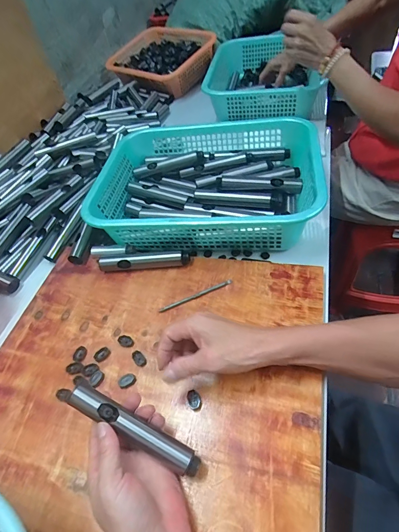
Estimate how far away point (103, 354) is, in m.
0.450
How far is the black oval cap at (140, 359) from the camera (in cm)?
43.9
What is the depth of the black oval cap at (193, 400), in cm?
39.3
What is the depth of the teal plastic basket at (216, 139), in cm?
59.7
